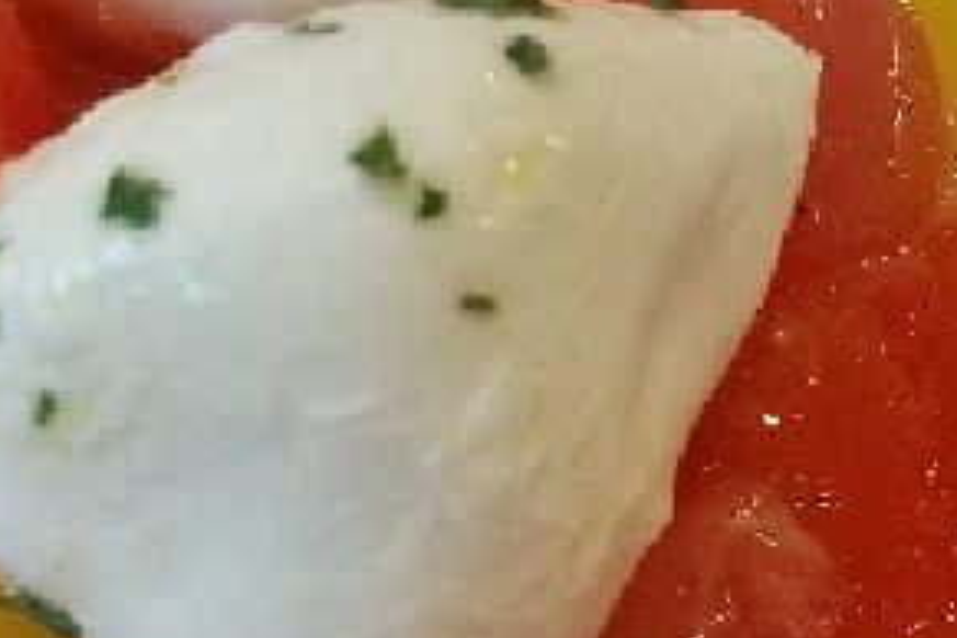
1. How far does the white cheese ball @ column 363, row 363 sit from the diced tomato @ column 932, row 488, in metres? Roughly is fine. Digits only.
0.03
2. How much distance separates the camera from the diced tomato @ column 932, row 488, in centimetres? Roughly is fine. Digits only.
18
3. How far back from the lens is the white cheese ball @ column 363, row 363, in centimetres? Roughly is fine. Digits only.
16
